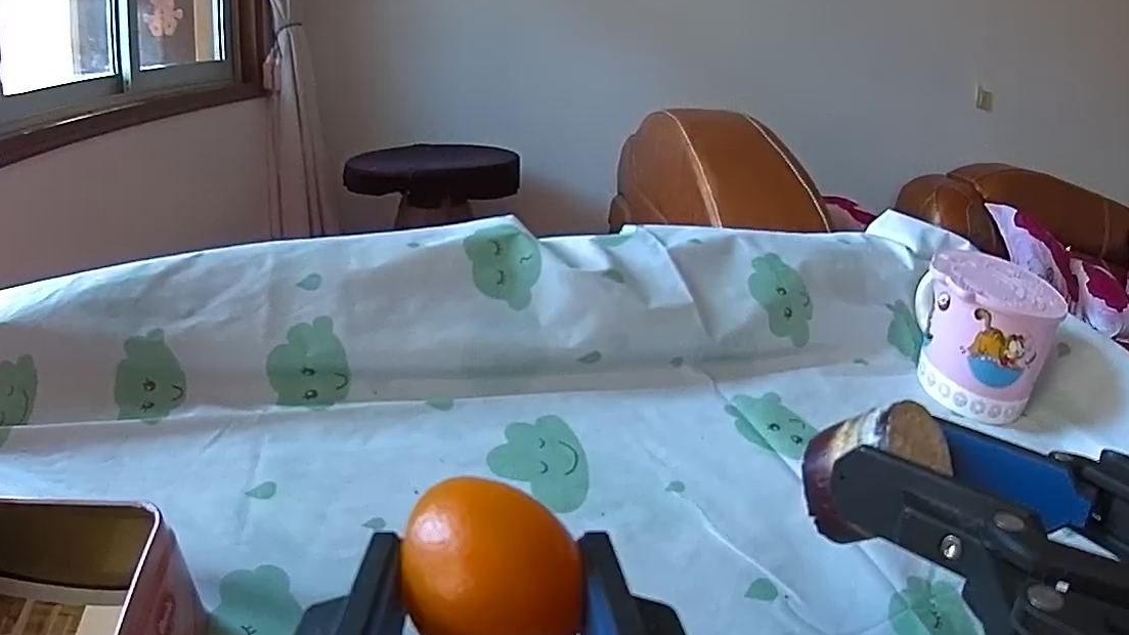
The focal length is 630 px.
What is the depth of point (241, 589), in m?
0.204
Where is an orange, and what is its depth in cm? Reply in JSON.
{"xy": [492, 581], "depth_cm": 10.1}
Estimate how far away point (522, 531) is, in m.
0.108
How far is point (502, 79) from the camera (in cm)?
218.0
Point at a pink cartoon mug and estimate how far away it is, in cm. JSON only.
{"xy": [987, 318], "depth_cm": 27.4}
